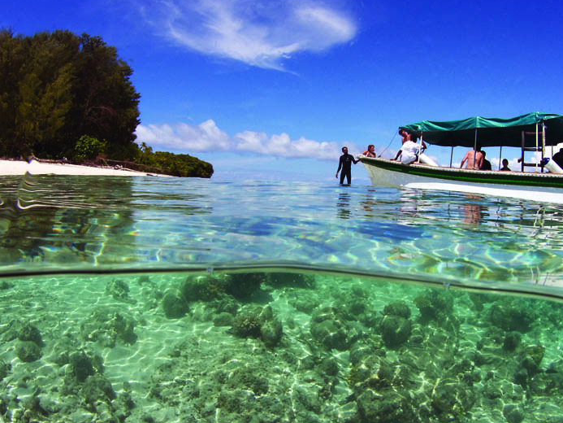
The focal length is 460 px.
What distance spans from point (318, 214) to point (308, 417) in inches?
160

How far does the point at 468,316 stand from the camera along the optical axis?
8862 mm

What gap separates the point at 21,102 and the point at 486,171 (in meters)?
34.3

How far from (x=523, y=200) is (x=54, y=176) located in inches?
780

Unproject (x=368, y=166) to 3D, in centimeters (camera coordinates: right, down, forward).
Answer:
(394, -203, 2041)

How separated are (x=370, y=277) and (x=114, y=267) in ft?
13.3

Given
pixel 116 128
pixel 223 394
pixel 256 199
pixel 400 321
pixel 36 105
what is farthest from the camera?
pixel 116 128

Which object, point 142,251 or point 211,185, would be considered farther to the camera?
point 211,185

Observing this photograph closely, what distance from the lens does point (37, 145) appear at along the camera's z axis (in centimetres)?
3816

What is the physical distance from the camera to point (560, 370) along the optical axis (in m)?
7.80

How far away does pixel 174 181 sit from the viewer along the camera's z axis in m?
21.7

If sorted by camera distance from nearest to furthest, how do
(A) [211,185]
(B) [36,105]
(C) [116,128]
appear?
(A) [211,185], (B) [36,105], (C) [116,128]

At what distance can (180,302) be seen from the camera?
8.29 metres

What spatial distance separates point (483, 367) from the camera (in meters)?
7.96

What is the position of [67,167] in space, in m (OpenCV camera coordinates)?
(-13.73, -2.79, 31.10)

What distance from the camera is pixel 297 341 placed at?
7.95m

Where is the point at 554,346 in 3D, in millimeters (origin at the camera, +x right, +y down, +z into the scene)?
(5379, 2654, 8549)

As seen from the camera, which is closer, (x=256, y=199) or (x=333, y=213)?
(x=333, y=213)

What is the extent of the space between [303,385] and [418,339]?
254 cm

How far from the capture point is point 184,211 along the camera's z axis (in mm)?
9455

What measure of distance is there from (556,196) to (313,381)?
40.3 ft

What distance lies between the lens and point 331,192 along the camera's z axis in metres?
16.1
